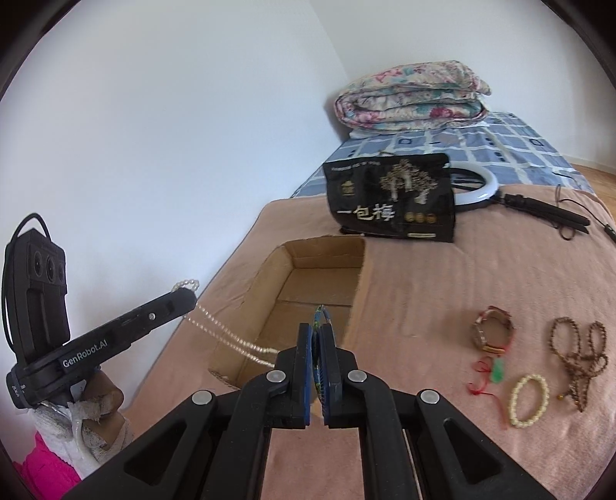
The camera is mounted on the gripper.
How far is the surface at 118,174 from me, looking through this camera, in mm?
346

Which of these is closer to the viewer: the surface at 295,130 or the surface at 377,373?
surface at 377,373

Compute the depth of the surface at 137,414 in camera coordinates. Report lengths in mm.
323

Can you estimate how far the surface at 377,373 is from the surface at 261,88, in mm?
865

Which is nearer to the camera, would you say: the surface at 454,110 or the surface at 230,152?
surface at 230,152

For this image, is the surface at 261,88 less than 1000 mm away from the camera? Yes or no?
Yes

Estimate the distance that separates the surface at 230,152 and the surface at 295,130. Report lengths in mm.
338

